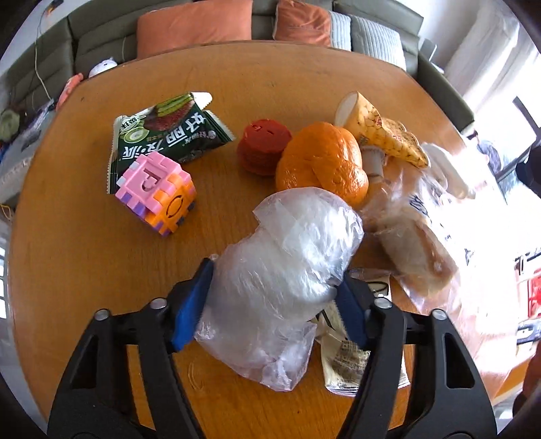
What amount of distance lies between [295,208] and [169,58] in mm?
341

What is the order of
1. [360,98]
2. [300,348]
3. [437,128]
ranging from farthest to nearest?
[437,128], [360,98], [300,348]

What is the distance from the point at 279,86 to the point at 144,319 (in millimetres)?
255

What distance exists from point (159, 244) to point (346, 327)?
0.125m

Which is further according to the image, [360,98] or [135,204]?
[360,98]

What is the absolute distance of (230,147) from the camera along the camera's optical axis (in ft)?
0.557

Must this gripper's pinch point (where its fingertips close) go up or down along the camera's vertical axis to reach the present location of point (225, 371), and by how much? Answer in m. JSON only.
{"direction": "down", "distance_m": 0.062}

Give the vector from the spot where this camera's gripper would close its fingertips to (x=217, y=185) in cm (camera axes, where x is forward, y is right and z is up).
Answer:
(2.3, -4.1, 5.8)

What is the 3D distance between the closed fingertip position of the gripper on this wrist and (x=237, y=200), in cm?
5.6

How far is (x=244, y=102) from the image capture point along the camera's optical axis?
19.7 centimetres

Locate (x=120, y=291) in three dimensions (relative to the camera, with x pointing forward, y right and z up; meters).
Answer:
(0.112, -0.106, -0.053)

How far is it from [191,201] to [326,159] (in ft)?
0.302

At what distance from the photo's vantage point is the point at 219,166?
0.160 meters

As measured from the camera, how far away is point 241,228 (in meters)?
0.142

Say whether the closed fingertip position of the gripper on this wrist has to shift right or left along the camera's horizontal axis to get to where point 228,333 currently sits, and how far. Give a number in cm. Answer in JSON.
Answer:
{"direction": "left", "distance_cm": 2.1}

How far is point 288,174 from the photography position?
12.3cm

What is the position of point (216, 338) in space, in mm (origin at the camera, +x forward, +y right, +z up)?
(91, -28, -62)

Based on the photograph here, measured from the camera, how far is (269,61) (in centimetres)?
24.6

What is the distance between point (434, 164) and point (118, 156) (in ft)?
0.967

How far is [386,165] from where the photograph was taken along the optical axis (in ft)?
0.520

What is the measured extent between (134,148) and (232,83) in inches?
5.79

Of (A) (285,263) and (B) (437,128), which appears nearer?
(A) (285,263)

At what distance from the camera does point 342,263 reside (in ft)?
0.315

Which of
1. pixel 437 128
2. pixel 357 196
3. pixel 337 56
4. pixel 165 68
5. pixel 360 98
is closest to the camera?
pixel 357 196

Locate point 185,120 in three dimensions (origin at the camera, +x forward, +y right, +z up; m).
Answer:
(0.136, -0.064, 0.072)

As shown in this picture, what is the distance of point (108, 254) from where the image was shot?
0.120m

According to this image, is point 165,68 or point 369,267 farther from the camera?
point 165,68
